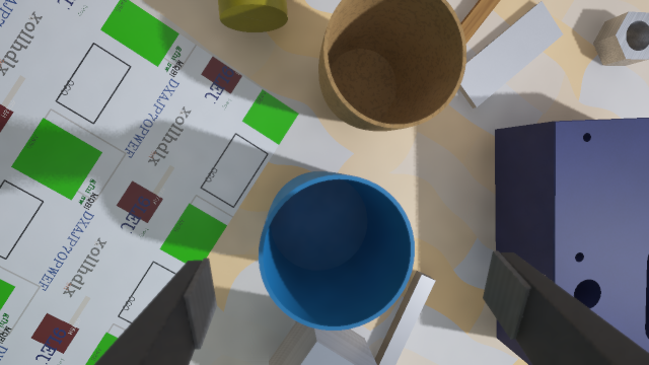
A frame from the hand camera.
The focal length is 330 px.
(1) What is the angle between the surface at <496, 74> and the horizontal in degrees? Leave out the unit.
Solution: 0
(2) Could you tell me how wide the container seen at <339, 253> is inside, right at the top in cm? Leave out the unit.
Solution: 5.5
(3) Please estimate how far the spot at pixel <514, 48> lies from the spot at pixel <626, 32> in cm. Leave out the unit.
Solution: 6.1
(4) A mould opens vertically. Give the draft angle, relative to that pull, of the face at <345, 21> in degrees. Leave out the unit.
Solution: 5
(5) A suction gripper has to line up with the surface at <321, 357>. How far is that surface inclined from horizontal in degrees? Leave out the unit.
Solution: 0
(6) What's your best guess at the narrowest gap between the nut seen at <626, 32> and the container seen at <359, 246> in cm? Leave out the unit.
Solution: 16.5
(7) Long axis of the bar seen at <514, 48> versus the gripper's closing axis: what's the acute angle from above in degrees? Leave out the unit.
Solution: 38
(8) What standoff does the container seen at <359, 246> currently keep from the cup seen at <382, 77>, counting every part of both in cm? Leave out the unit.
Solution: 2.1
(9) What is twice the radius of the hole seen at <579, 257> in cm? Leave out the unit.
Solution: 0.5
